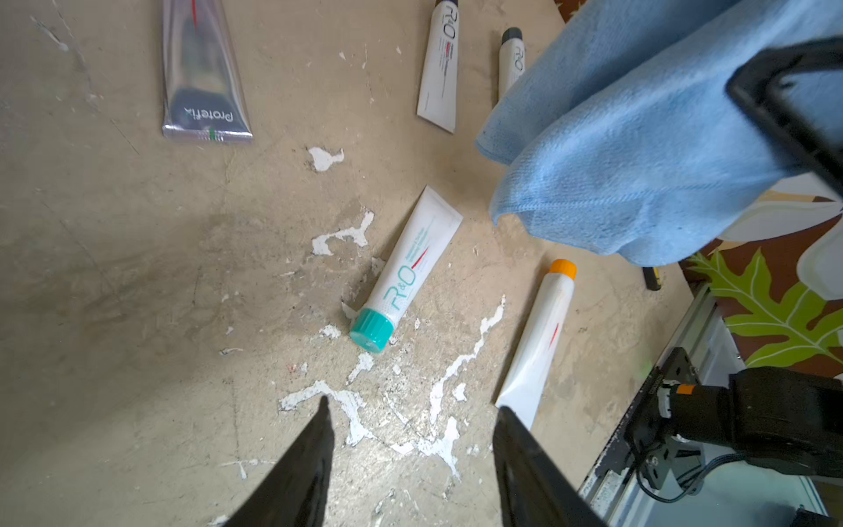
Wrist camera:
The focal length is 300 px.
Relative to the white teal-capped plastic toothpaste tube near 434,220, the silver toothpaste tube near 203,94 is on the left in the image.
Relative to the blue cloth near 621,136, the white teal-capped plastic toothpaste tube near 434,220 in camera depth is farther.
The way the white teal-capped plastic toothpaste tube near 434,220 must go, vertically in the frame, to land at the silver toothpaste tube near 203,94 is up.
